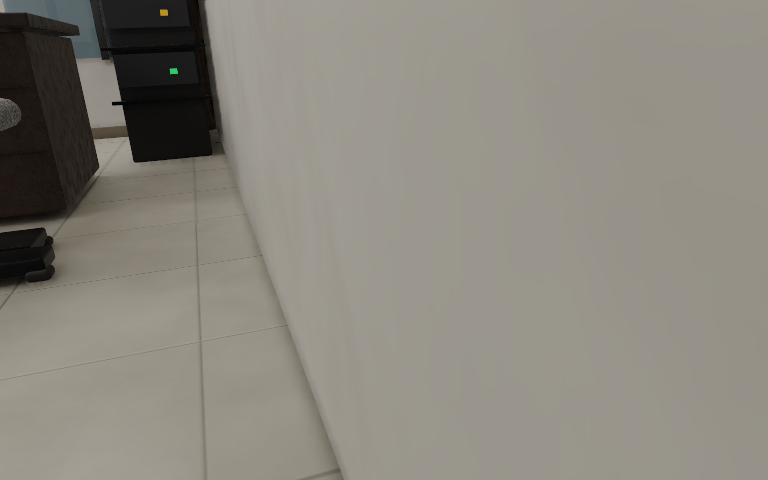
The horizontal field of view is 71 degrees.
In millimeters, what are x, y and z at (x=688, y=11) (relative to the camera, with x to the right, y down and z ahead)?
(81, -61, 144)

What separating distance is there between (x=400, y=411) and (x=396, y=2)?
322 mm

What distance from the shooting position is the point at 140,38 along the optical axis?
3.130 metres

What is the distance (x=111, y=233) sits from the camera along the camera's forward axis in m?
2.015

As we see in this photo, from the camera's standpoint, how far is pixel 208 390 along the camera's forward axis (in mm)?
1049

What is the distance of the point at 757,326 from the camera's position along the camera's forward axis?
138mm

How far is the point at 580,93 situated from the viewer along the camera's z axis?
189mm

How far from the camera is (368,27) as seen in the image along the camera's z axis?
397 mm

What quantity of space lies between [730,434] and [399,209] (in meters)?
0.266

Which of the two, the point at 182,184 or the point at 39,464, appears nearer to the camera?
the point at 39,464

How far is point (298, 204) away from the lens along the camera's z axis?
2.778ft

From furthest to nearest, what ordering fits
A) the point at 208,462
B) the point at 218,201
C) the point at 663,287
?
the point at 218,201
the point at 208,462
the point at 663,287

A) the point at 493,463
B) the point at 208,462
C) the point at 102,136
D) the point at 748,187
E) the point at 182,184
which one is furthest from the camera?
the point at 102,136

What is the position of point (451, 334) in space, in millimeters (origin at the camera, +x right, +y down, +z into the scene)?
(41, 58, 332)

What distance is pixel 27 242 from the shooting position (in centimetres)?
173.3

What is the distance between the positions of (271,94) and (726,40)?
35.29 inches

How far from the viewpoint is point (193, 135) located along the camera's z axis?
3383 millimetres

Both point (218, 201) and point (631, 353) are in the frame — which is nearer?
point (631, 353)

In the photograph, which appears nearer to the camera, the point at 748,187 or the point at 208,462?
the point at 748,187

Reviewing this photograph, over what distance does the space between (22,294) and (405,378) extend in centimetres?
149.6

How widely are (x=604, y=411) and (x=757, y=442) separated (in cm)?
6.2

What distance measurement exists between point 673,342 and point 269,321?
1.209m

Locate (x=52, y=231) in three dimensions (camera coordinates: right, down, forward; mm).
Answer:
(-1266, -32, 2070)
